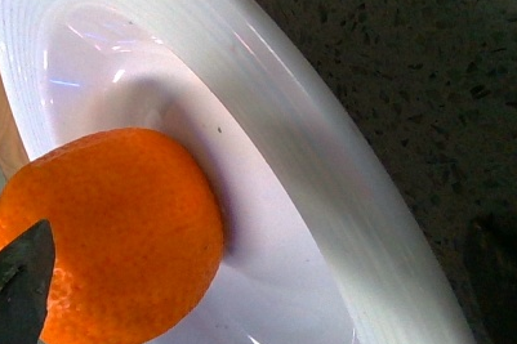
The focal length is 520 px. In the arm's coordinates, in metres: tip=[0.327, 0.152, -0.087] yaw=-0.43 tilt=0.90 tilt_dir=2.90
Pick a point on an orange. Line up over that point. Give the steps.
Orange: at (126, 201)
Where the gripper would land: (346, 169)
Gap right in the image ≈ -0.044 m
Gap up in the image ≈ -0.028 m
Image right, in the arm's axes = (cos(yaw), sin(yaw)) = (cos(-0.43), sin(-0.43)) = (0.909, -0.417)
Image up, in the arm's axes = (-sin(yaw), cos(yaw)) = (0.417, 0.909)
Move = gap right * image right + gap up * image up = -0.044 * (0.909, -0.417) + (-0.028) * (0.417, 0.909) = (-0.052, -0.007) m
Target = tip + move = (0.327, 0.152) + (-0.052, -0.007) = (0.275, 0.145) m
Length of the move = sqrt((-0.052)^2 + (-0.007)^2) = 0.052 m
Lined up before moving (within 0.02 m)? 0.052 >= 0.02, so no
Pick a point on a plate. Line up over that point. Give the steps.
Plate: at (328, 318)
Where the gripper would land: (346, 169)
Gap right in the image ≈ 0.008 m (measured parallel to the ground, though from here the point appears left of the landing spot)
Gap up in the image ≈ -0.050 m
Image right, in the arm's axes = (cos(yaw), sin(yaw)) = (cos(-0.43), sin(-0.43)) = (0.909, -0.417)
Image up, in the arm's axes = (-sin(yaw), cos(yaw)) = (0.417, 0.909)
Move = gap right * image right + gap up * image up = 0.008 * (0.909, -0.417) + (-0.050) * (0.417, 0.909) = (-0.014, -0.049) m
Target = tip + move = (0.327, 0.152) + (-0.014, -0.049) = (0.313, 0.103) m
Length of the move = sqrt((-0.014)^2 + (-0.049)^2) = 0.051 m
Lined up before moving (within 0.02 m)? 0.051 >= 0.02, so no
